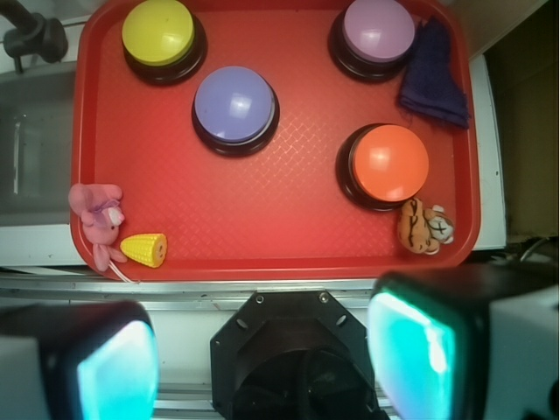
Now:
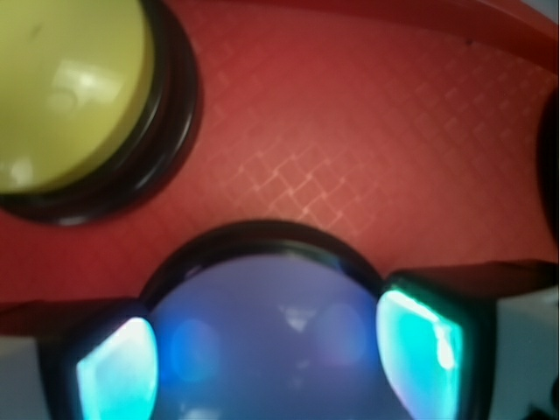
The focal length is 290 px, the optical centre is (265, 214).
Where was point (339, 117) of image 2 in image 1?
[252, 42]
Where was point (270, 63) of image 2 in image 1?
[228, 29]
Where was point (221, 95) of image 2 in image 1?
[214, 40]
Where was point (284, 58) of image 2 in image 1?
[233, 27]
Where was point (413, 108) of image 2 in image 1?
[278, 36]
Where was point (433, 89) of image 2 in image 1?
[285, 29]
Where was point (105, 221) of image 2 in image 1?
[180, 82]
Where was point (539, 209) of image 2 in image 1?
[337, 63]
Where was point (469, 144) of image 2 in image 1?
[301, 44]
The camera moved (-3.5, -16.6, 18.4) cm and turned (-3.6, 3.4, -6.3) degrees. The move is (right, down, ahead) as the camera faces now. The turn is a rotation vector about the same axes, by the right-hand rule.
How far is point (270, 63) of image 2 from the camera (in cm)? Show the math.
Match in image 1: (228, 29)
Lens distortion: too large to triangulate
Depth by eye ≈ 9.6 cm
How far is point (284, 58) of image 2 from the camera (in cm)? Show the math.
Match in image 1: (233, 27)
Lens distortion: too large to triangulate
Depth by eye ≈ 9.6 cm
